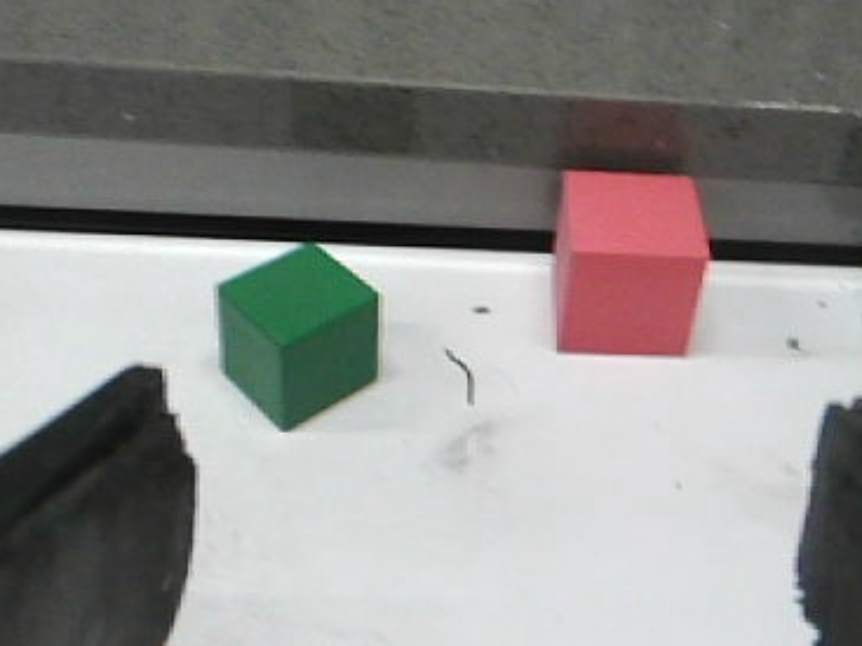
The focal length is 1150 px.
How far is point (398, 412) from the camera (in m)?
0.478
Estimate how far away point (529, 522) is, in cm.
43.8
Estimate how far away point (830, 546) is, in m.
0.109
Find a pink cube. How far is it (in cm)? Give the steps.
Pixel: (630, 233)
Edges: (631, 175), (631, 353)
Size in the image = 353 - 175 = 178 px
Physical size ~ 8.0 cm
Depth = focal length * physical size / size in the image = 1150 * 8.0 / 178 = 51.7 cm
